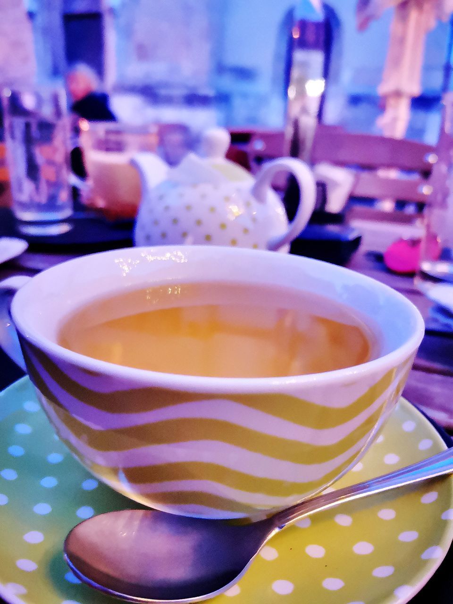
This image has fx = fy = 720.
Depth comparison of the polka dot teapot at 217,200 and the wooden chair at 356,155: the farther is the wooden chair.
